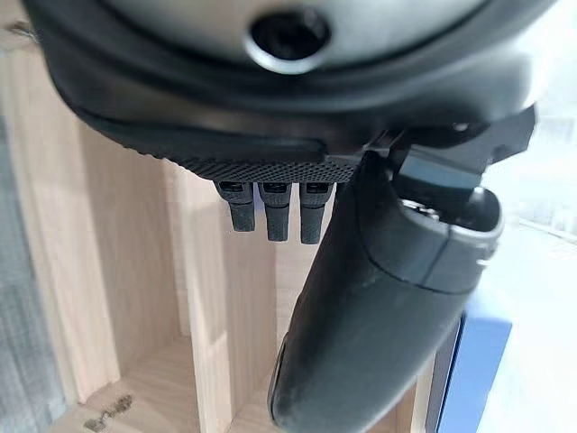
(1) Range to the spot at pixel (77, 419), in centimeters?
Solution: It's 56.1 cm away.
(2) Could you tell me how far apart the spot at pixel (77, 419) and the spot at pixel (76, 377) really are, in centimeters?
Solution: Approximately 8.2 cm.
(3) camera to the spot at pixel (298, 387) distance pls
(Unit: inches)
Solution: Roughly 3.1 in.
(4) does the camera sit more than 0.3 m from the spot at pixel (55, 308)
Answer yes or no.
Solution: Yes
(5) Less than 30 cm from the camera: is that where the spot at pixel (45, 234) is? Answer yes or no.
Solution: No
